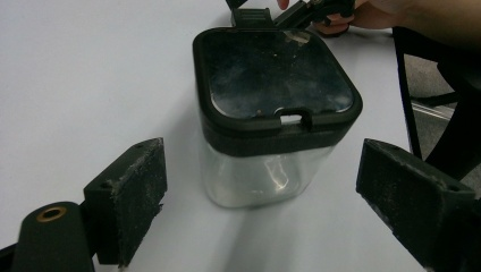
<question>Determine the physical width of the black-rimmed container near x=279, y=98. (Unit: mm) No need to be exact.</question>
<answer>I'd say 73 millimeters.</answer>
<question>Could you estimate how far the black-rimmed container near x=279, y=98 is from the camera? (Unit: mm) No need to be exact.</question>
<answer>Approximately 112 millimeters.</answer>
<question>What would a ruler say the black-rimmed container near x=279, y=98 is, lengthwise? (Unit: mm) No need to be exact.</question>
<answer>Roughly 106 millimeters.</answer>
